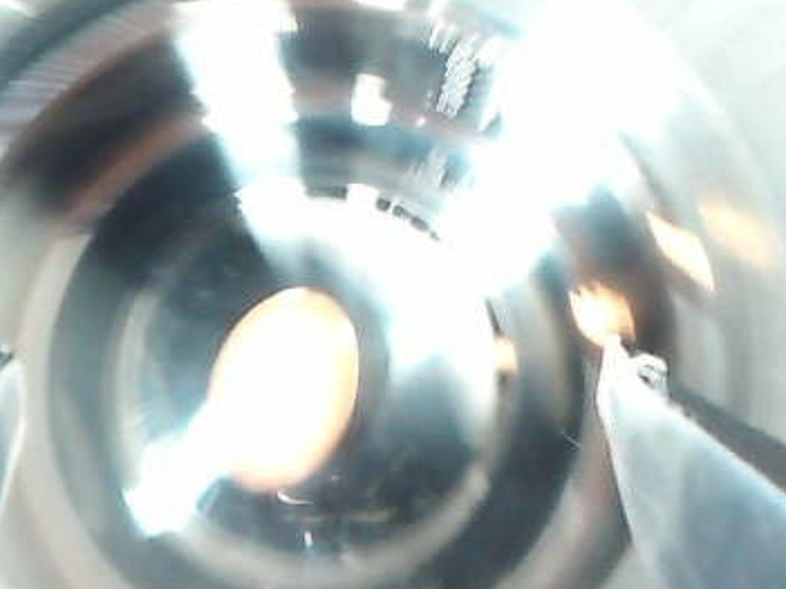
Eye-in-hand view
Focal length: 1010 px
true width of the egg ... 5.0 centimetres
